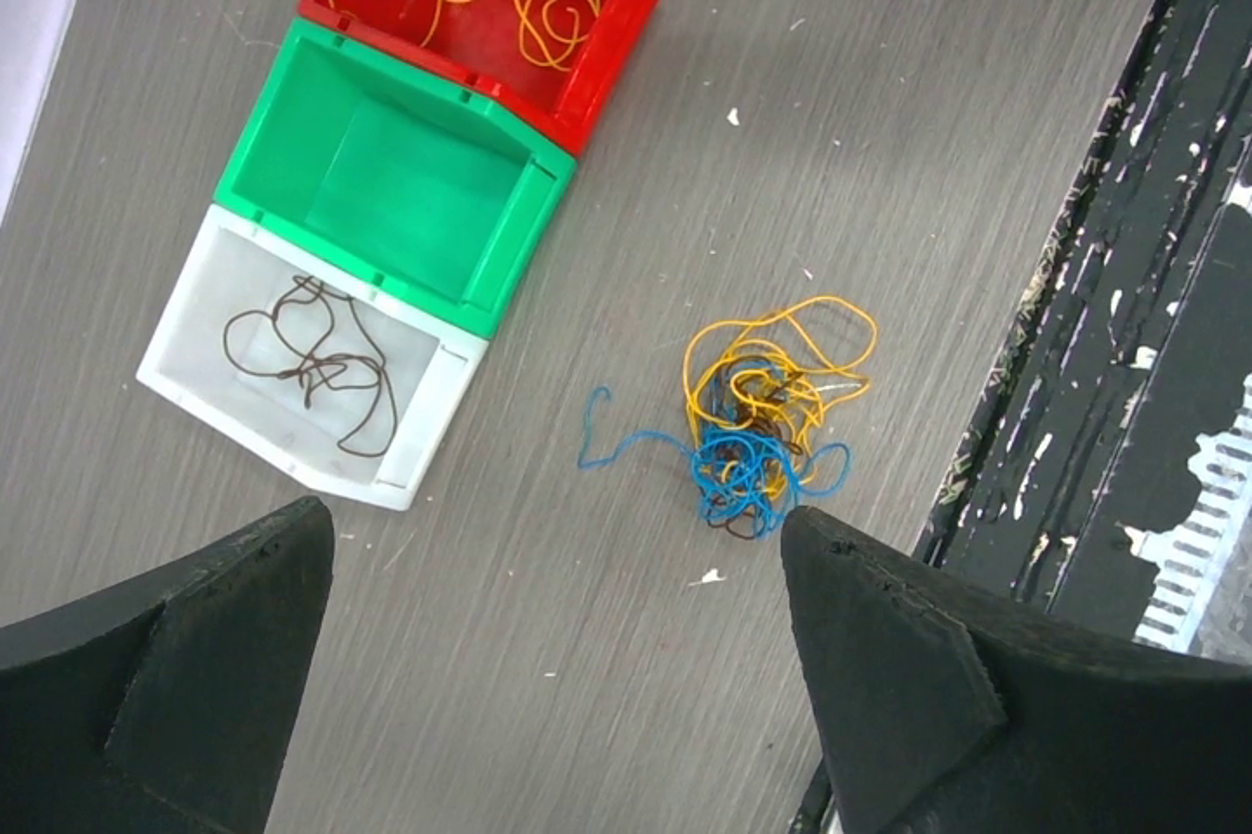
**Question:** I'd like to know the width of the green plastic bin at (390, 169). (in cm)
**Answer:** 11.8 cm or so.

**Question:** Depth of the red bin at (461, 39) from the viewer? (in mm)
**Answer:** That's 493 mm.

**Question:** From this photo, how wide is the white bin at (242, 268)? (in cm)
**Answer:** I'd say 11.9 cm.

